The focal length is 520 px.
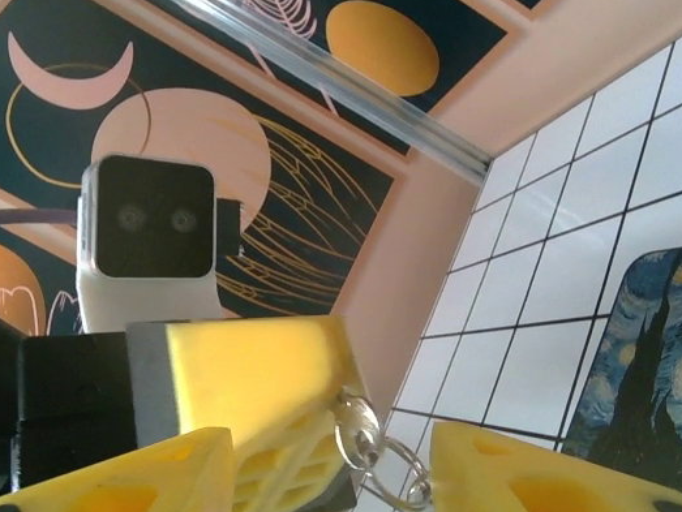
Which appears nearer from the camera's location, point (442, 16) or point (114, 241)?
point (114, 241)

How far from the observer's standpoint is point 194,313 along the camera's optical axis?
18.0 centimetres

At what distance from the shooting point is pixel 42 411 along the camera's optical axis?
13.8cm

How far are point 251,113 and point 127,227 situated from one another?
645mm

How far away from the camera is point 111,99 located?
0.716 metres

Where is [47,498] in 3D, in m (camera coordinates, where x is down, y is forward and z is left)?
(0.032, 0.065, 0.038)

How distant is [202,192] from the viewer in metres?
0.182

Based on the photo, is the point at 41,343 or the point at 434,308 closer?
the point at 41,343

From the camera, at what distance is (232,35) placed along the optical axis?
78.7cm

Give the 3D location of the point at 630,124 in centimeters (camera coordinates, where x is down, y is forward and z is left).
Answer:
(-12.6, 50.3, -27.8)

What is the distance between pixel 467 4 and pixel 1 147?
0.621m

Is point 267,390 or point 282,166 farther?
point 282,166

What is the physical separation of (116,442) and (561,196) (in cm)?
51.8

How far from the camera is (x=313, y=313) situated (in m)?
0.740

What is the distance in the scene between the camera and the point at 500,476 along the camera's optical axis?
7.0 centimetres

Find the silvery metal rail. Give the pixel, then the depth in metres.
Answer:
(295, 60), 0.797 metres

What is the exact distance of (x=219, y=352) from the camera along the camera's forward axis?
0.107 m

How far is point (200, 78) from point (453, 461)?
778 mm
